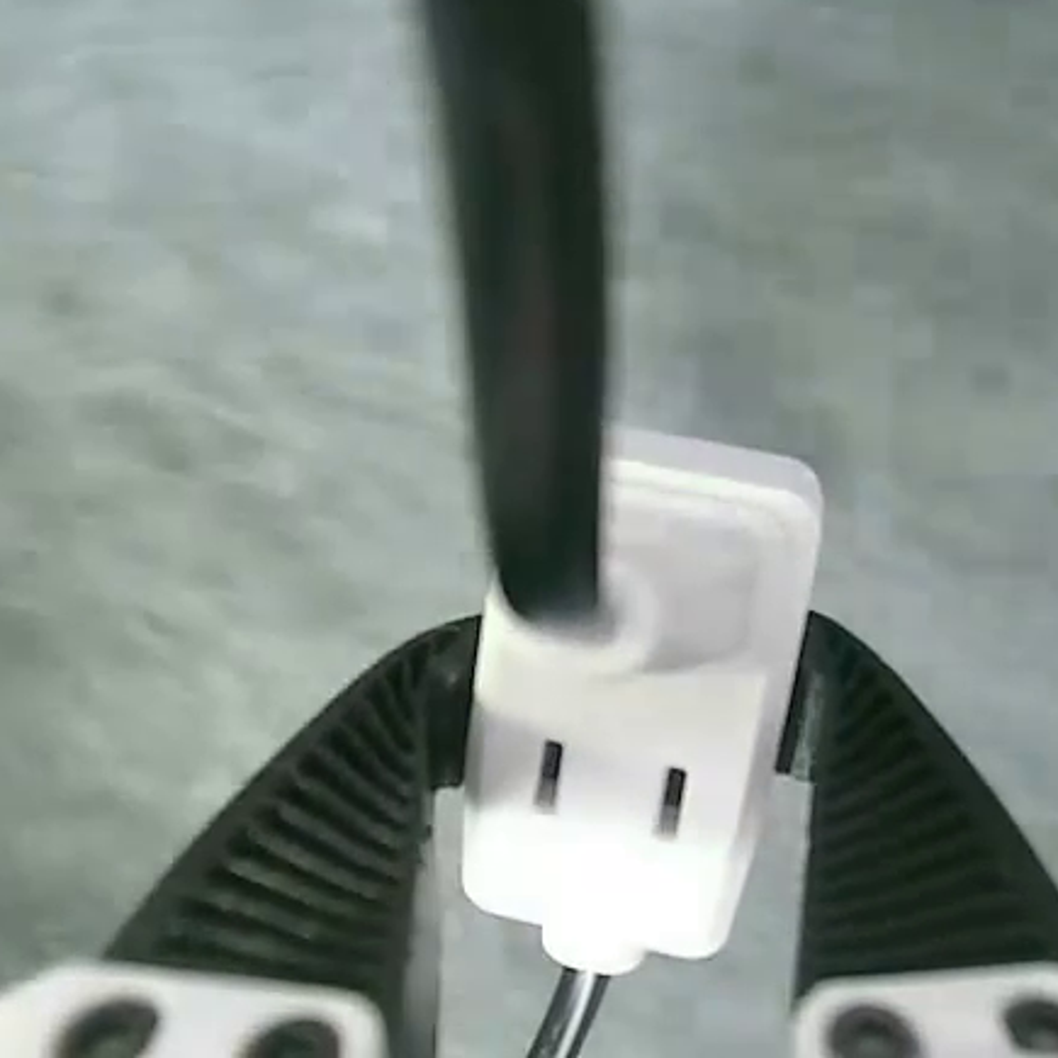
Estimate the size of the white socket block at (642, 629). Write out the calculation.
Actual span ≈ 6.1 cm
Endpoints: (571, 966), (683, 438)
Span in the image = √((683 − 571)² + (966 − 438)²) = 540 px
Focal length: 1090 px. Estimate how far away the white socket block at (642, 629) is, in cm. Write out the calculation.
Distance from the camera = focal length × actual span / span in the image = 1090 × 6.1 / 540 = 12.3 cm
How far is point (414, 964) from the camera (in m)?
0.082
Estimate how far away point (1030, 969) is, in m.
0.079
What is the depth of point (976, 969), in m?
0.080
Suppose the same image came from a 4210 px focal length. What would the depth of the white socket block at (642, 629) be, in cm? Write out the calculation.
Distance from the camera = focal length × actual span / span in the image = 4210 × 6.1 / 540 = 47.6 cm
